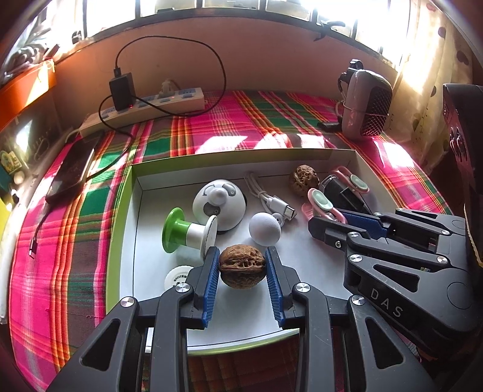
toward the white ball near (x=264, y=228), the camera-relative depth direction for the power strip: closer
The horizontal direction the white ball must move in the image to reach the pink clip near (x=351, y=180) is right.
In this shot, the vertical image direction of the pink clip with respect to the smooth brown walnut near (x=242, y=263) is up.
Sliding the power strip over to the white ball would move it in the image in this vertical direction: down.
